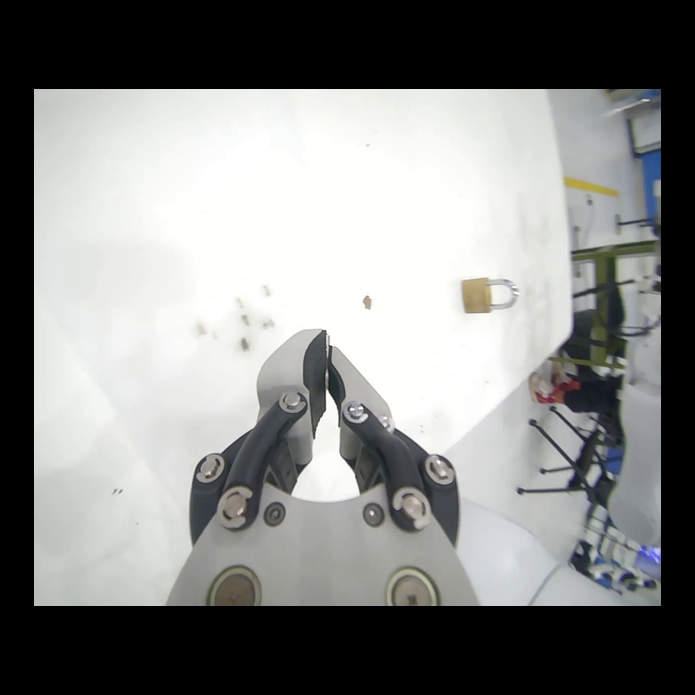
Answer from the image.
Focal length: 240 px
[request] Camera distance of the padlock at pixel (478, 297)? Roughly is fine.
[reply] From the lens, the padlock at pixel (478, 297) is about 12 inches away.
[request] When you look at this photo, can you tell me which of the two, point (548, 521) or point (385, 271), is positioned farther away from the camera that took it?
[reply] Depth comparison of point (548, 521) and point (385, 271): the farther is point (548, 521).
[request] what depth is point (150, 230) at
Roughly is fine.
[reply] The camera's distance to point (150, 230) comes out to 6 inches.
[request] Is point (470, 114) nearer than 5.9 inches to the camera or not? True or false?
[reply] False.
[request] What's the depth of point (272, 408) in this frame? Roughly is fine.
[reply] The depth of point (272, 408) is 3 inches.
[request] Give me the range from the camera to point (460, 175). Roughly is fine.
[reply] The depth of point (460, 175) is 11 inches.
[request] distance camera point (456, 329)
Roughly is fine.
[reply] The distance from the camera to point (456, 329) is 12 inches.
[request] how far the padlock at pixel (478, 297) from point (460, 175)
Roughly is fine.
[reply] Taking depth into account, the padlock at pixel (478, 297) and point (460, 175) are 6 inches apart.
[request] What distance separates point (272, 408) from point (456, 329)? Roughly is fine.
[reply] The estimated distance from point (456, 329) to point (272, 408) is 12 inches.
